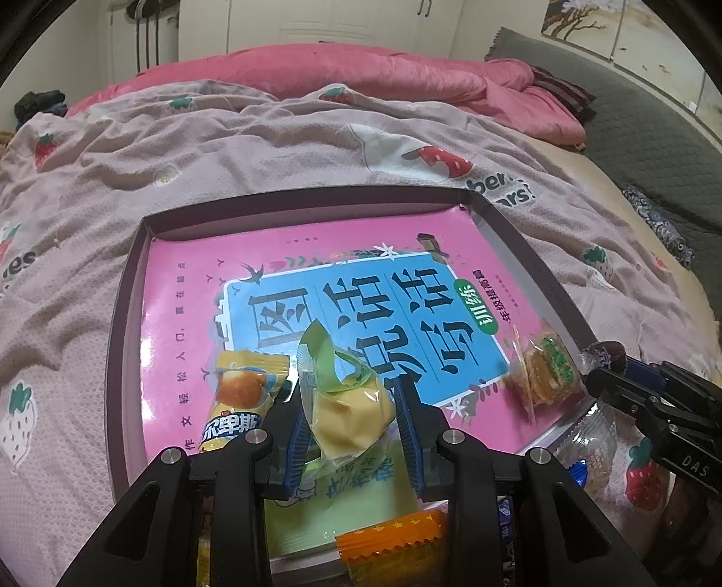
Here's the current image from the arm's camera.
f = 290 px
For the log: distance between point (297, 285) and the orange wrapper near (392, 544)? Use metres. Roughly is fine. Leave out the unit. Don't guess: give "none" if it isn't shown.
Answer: 0.16
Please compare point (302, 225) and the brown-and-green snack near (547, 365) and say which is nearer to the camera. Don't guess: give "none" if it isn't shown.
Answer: brown-and-green snack near (547, 365)
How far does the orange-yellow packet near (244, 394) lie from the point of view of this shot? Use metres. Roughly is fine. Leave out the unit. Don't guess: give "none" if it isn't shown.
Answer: 0.11
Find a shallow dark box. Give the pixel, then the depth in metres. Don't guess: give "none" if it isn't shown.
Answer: (129, 309), 0.13m
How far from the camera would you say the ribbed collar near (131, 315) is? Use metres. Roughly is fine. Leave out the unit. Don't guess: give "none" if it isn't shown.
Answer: none
